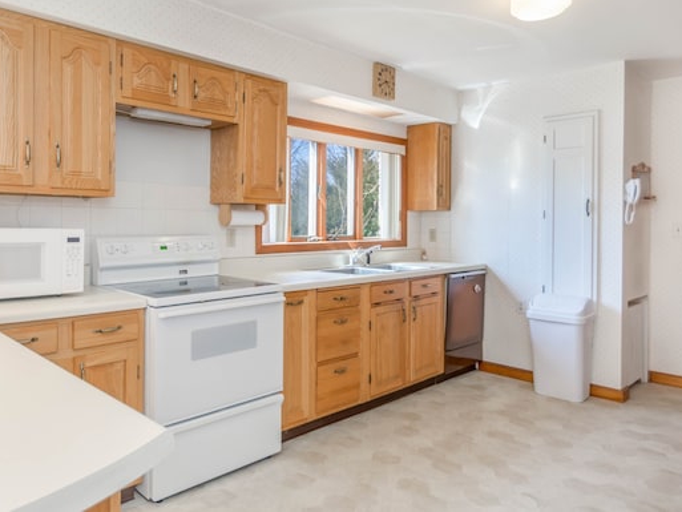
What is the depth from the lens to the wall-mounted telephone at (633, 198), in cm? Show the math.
Edge pixels: (632, 178), (632, 223)
Physical size parallel to the image plane ≈ 31.9 cm
Size in the image = 223 − 178 = 45 px
Focal length ≈ 520 px
Depth = focal length × physical size ÷ size in the image = 520 × 31.9 ÷ 45 = 368.6 cm
